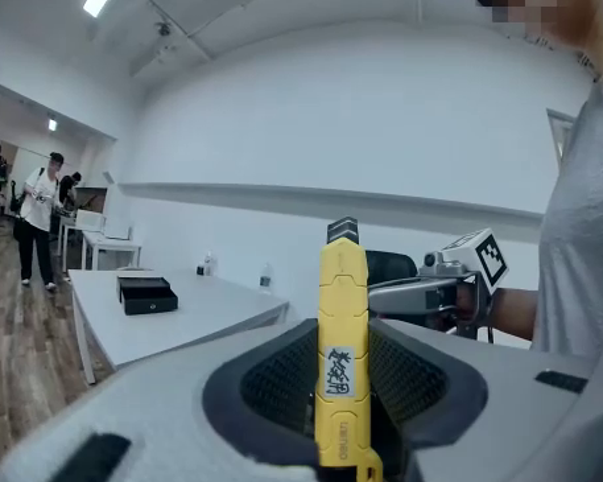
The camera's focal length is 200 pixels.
**Question:** Would you say the yellow utility knife seen at (341, 377) sits under 20 centimeters away from the camera?
**Answer:** Yep.

**Question:** Tell which is farther away: pixel (380, 111) or pixel (174, 153).
**Answer:** pixel (174, 153)

**Question:** Relative to the camera, is pixel (375, 371) nearer than pixel (412, 207)?
**Answer:** Yep.

**Question:** Can you tell how far pixel (389, 178) is from the camera, in centimetres? Digits only.
**Answer:** 95.7

**Question:** Can you tell how far pixel (177, 174) is from the camera, in centimetres? Digits only.
**Answer:** 171.7

**Question:** Where along the depth axis is pixel (395, 102), counting from the camera, in centimetres? Digits only.
**Answer:** 95.7

